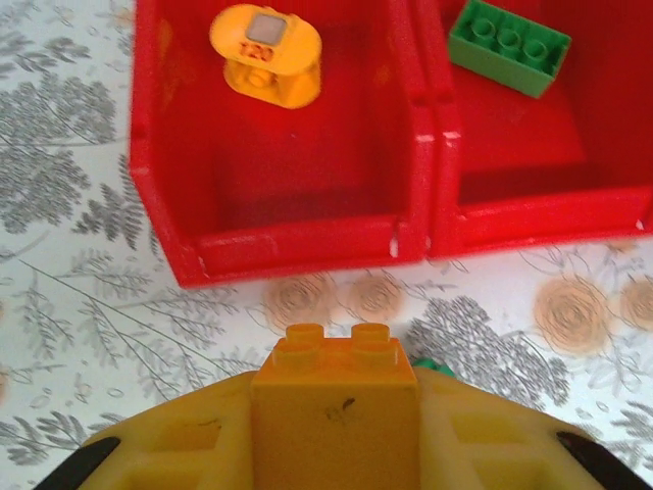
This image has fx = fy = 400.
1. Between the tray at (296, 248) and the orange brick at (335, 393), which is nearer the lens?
the orange brick
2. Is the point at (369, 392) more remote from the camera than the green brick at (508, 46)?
nope
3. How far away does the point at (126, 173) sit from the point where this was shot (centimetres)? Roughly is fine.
24 centimetres
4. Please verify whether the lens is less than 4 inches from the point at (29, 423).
nope
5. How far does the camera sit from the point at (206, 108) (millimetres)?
231 millimetres
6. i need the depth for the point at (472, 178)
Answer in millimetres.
229 millimetres
